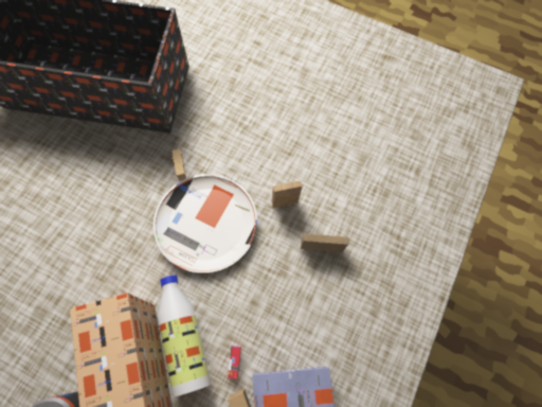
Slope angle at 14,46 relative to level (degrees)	90
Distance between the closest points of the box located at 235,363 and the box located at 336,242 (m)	0.203
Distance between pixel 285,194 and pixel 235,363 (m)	0.300
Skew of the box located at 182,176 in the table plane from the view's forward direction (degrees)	17
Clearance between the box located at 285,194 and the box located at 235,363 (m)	0.260
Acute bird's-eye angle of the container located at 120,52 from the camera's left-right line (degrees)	9
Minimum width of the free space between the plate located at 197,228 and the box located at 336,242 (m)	0.086
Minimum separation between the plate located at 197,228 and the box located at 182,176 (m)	0.008
